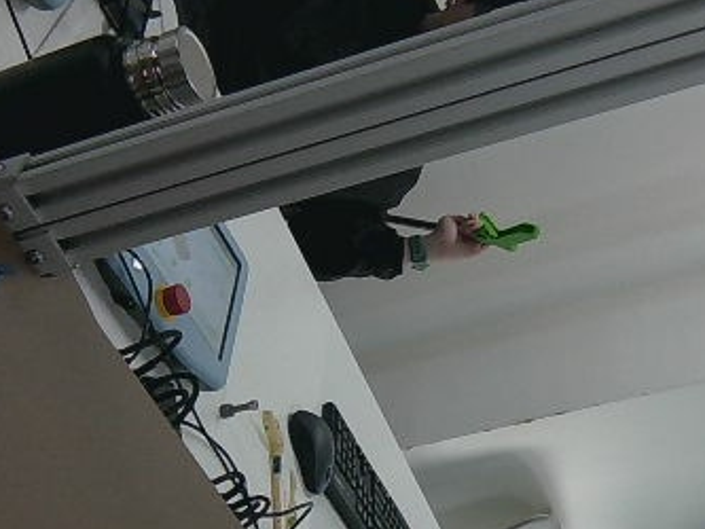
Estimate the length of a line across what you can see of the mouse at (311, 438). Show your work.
Actual span ≈ 10.1 cm
Edges: (302, 412), (327, 486)
Span in pixels = √((327 − 302)² + (486 − 412)²) = 78 px
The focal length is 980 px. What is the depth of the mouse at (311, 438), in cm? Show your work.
Distance from the camera = focal length × actual span / span in pixels = 980 × 10.1 / 78 = 126.9 cm
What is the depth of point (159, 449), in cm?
69.3
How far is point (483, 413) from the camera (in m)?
2.53
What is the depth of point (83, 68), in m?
0.58
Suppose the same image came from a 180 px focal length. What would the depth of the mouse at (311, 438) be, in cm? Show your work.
Distance from the camera = focal length × actual span / span in pixels = 180 × 10.1 / 78 = 23.3 cm
